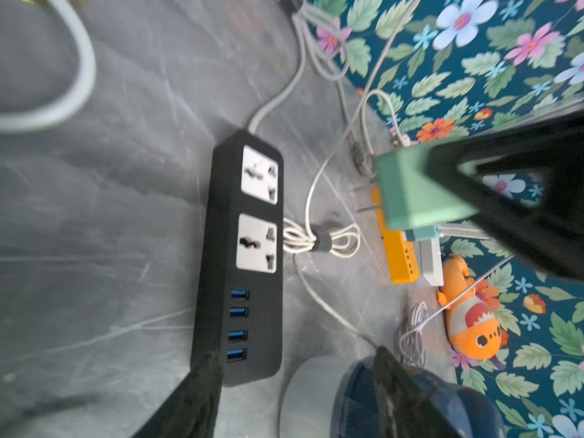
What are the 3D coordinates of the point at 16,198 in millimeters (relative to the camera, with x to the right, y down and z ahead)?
(-122, -9, 114)

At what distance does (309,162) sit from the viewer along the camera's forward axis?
0.289 meters

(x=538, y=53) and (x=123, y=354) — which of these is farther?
(x=538, y=53)

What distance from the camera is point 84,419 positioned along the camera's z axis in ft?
0.372

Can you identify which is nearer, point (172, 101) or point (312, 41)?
point (172, 101)

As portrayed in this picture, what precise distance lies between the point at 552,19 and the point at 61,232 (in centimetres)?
65.8

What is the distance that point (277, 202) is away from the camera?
190 millimetres

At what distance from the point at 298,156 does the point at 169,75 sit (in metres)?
0.137

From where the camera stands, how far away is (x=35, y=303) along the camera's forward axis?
111 mm

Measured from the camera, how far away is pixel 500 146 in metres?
0.103

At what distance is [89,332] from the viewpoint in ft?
0.397

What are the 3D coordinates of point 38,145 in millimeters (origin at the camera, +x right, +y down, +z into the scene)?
(-122, -33, 123)

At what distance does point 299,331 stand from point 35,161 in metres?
0.201

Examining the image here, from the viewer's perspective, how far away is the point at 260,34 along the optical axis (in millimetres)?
273

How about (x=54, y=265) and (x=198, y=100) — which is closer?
(x=54, y=265)

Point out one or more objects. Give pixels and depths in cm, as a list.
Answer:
- black power strip (241, 206): 16.5 cm

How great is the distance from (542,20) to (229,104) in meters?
0.522

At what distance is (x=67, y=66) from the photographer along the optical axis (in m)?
0.138
